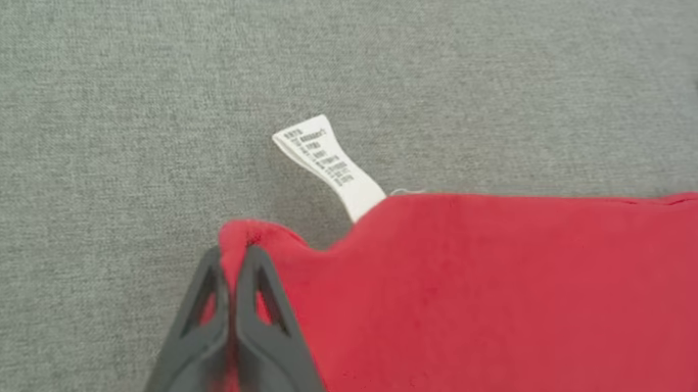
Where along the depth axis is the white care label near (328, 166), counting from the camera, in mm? approximately 163 millimetres
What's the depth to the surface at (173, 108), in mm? approximately 155 millimetres
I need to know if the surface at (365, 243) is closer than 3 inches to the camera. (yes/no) no
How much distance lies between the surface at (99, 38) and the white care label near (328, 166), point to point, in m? approximately 0.088 metres
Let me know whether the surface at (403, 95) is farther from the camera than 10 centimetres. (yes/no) yes
